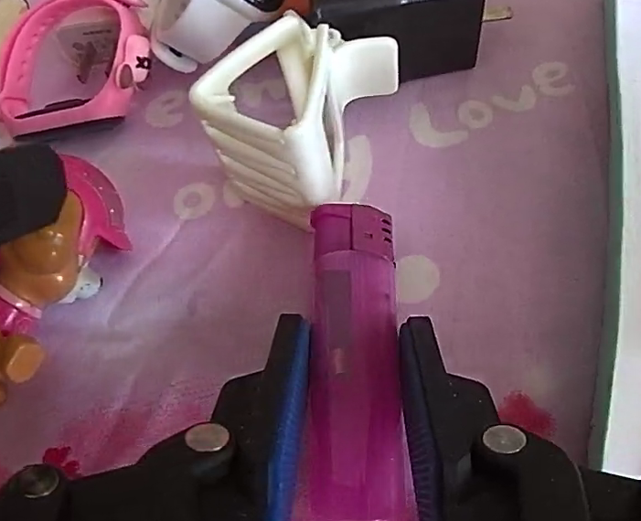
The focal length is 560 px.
- depth separation the spot at 405,459 to the spot at 154,12: 6.0 centimeters.
- measured depth of the spot at 559,145: 15.3 centimeters.
- the spot at 413,31 distance to camera: 14.9 centimeters.
- additional distance the spot at 92,105 beyond the spot at 285,28: 4.1 centimeters.
- the spot at 577,121 distance from lens: 15.5 centimeters.
- Euclidean distance the spot at 154,12 to the spot at 559,145: 14.1 centimeters.
- true distance the spot at 577,121 to the spot at 285,28: 9.3 centimeters.
